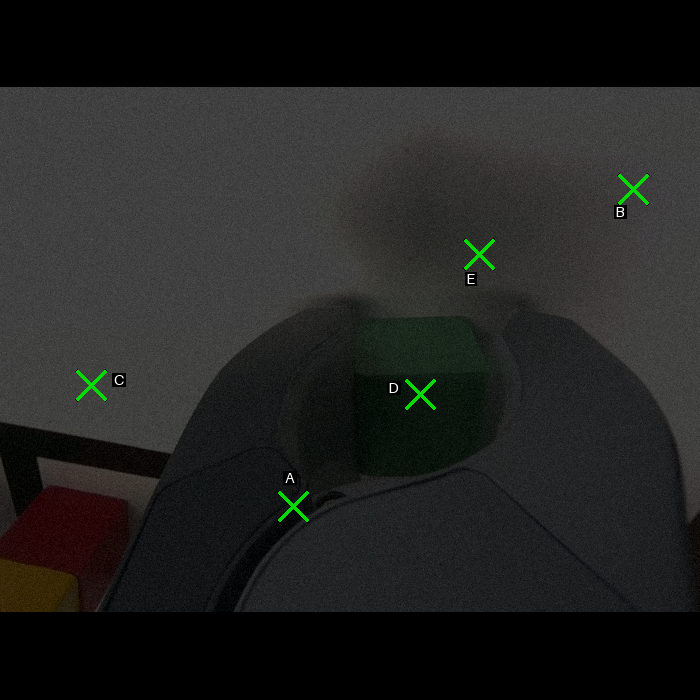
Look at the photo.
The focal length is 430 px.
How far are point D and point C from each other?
14.5 cm

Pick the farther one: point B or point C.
point C

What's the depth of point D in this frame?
11.6 cm

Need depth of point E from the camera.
14.6 cm

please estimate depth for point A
6.7 cm

